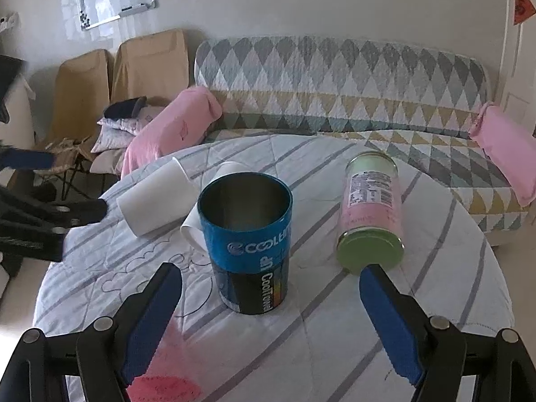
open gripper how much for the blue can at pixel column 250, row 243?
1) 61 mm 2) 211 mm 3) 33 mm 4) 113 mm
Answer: 1
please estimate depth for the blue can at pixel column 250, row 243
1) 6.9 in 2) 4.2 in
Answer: 1
